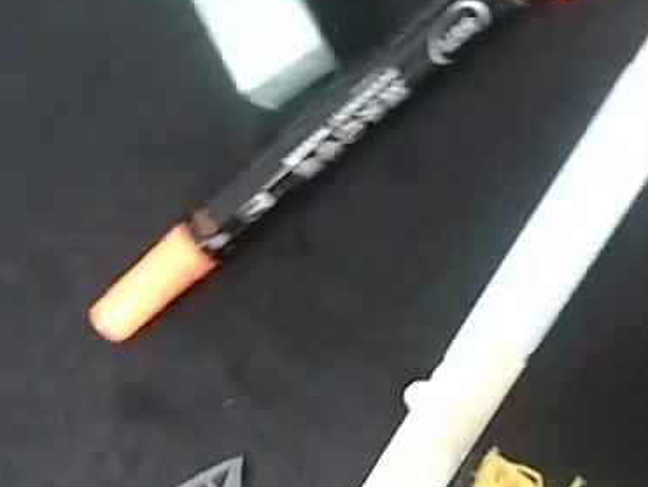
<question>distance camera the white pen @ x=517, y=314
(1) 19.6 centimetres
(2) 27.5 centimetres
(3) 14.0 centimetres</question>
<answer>3</answer>
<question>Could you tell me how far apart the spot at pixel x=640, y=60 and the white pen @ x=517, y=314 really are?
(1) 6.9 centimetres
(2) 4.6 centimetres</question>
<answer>2</answer>
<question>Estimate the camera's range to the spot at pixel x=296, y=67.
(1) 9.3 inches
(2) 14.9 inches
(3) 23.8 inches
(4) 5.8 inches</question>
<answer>4</answer>
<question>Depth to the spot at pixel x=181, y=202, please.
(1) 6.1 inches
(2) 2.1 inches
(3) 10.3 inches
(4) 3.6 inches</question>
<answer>1</answer>
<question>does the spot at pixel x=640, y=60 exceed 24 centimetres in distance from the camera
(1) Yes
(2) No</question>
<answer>2</answer>
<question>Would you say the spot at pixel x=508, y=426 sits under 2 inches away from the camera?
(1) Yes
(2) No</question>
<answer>2</answer>
